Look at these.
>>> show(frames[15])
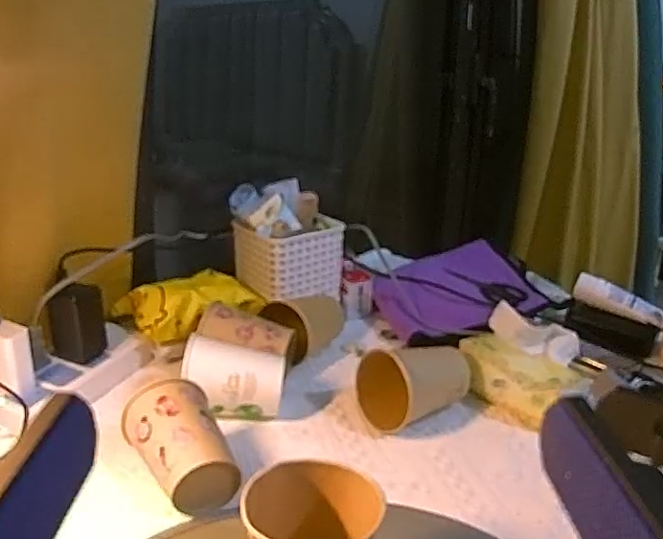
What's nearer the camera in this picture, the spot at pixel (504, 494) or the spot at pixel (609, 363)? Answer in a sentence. Out of the spot at pixel (504, 494) and the spot at pixel (609, 363), closest to the camera is the spot at pixel (504, 494).
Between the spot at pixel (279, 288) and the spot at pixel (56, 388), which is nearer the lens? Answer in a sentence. Out of the spot at pixel (56, 388) and the spot at pixel (279, 288), closest to the camera is the spot at pixel (56, 388).
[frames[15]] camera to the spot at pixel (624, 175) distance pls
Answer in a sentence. The depth of the spot at pixel (624, 175) is 1168 mm.
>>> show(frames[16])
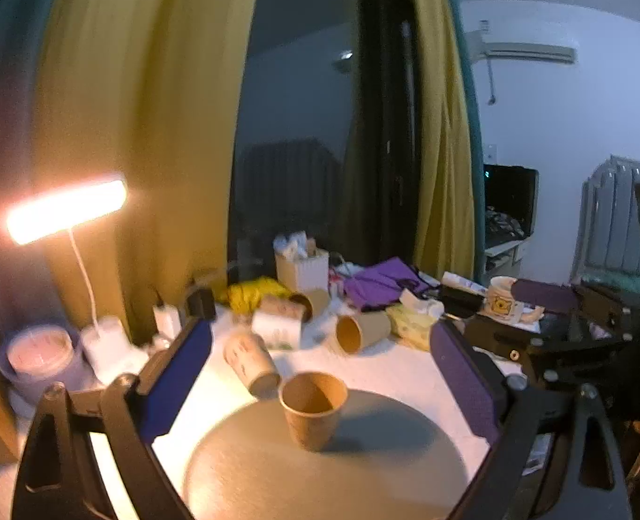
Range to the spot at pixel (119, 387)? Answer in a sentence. The spot at pixel (119, 387) appears at a camera distance of 67 mm.
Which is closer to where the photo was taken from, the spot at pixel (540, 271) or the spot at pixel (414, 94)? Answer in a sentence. Of the spot at pixel (540, 271) and the spot at pixel (414, 94), nearest the camera position is the spot at pixel (414, 94).
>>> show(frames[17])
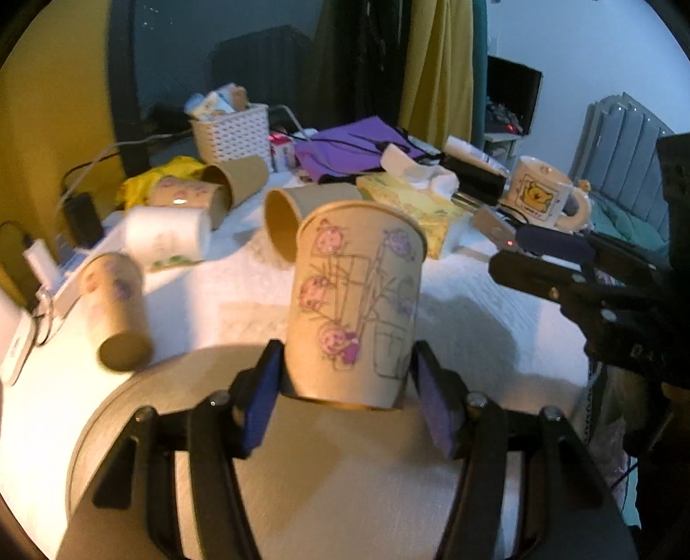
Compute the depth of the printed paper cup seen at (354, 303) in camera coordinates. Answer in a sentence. Looking through the camera, the printed paper cup seen at (354, 303) is about 101 mm away.
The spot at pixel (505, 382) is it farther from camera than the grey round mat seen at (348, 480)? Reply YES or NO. YES.
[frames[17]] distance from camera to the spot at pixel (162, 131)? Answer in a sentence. Looking through the camera, the spot at pixel (162, 131) is about 369 mm away.
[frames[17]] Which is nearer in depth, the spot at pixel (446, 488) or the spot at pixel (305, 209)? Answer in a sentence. In the comparison between the spot at pixel (446, 488) and the spot at pixel (305, 209), the closer to the camera is the spot at pixel (446, 488).
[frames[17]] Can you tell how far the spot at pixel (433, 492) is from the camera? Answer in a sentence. In camera coordinates, the spot at pixel (433, 492) has a depth of 120 mm.
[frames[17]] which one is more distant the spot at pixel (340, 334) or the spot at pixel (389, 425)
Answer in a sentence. For the spot at pixel (340, 334) versus the spot at pixel (389, 425), the deeper object is the spot at pixel (389, 425).
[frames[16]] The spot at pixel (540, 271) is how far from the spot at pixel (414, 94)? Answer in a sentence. The distance of the spot at pixel (414, 94) from the spot at pixel (540, 271) is about 1589 mm.
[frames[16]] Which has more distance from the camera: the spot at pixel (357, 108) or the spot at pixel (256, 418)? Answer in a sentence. Ranking the spot at pixel (256, 418) and the spot at pixel (357, 108) by depth, the farther comes out as the spot at pixel (357, 108).
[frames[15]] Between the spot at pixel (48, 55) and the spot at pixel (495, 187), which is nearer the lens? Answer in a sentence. Comparing the spot at pixel (495, 187) and the spot at pixel (48, 55), the smaller distance from the camera belongs to the spot at pixel (48, 55).
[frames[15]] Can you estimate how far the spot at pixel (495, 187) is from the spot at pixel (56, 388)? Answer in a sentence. The estimated distance from the spot at pixel (495, 187) to the spot at pixel (56, 388) is 1027 mm.
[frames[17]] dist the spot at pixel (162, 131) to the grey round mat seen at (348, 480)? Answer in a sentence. Measured in 3D, the distance from the spot at pixel (162, 131) to the grey round mat seen at (348, 480) is 579 mm.
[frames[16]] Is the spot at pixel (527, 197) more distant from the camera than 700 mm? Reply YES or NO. YES.
